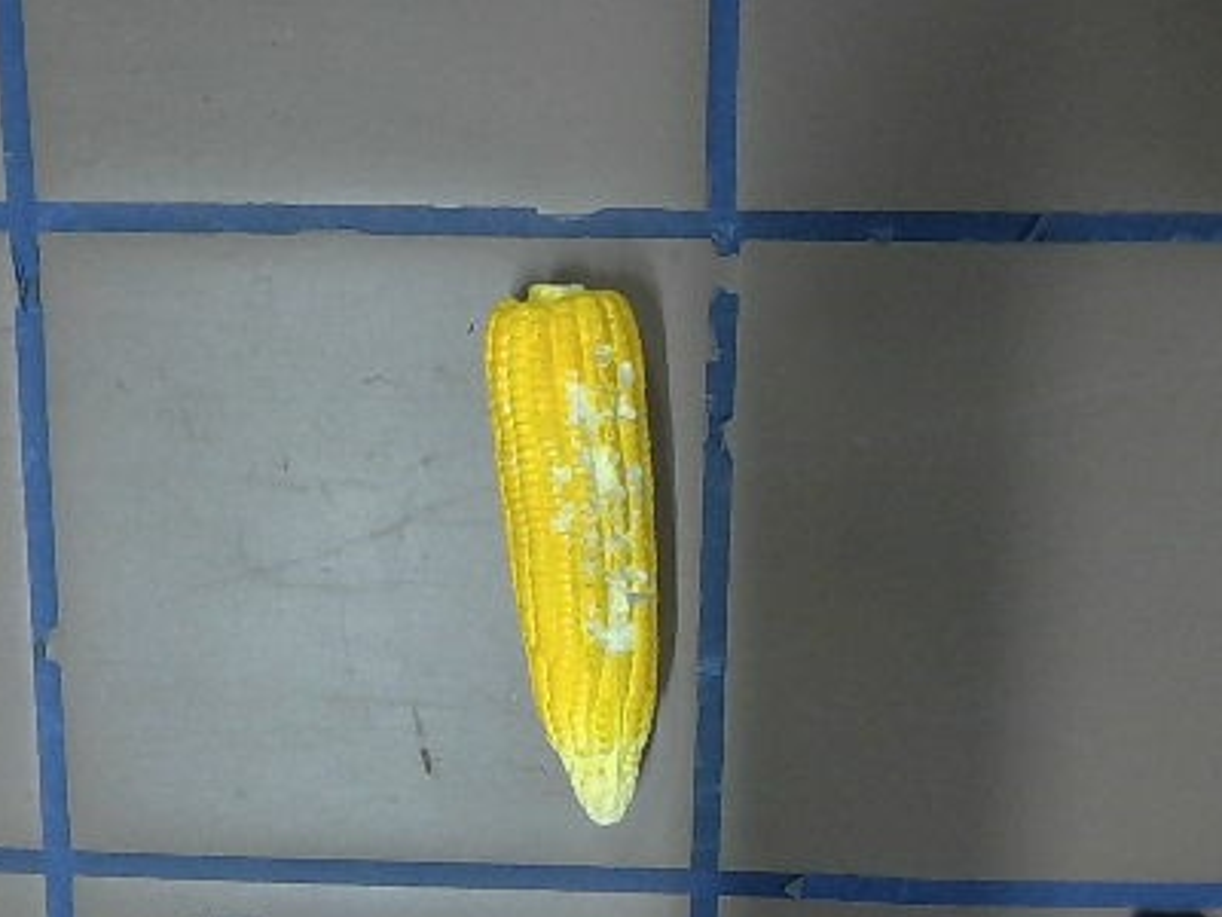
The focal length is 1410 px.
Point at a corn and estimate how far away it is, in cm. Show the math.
Location: (560, 346)
Endpoints: (557, 287), (602, 823)
Apparent size = √((602 - 557)² + (823 - 287)²) = 538 px
Actual size ≈ 18.9 cm
Distance from the camera = focal length · actual size / apparent size = 1410 · 18.9 / 538 = 49.5 cm
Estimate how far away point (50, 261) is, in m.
0.488
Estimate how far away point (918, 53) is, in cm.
46.2
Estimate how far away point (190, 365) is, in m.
0.493
